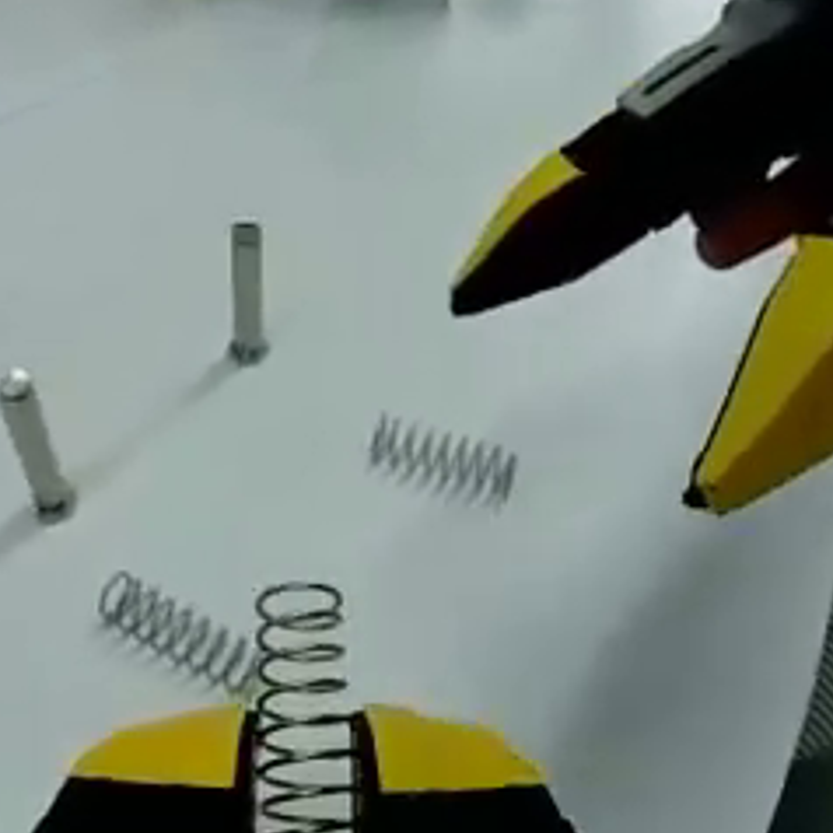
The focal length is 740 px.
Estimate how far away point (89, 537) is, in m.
0.233
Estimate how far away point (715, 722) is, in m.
0.185
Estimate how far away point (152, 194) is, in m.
0.406
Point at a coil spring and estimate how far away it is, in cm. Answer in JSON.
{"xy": [456, 463], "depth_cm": 26.2}
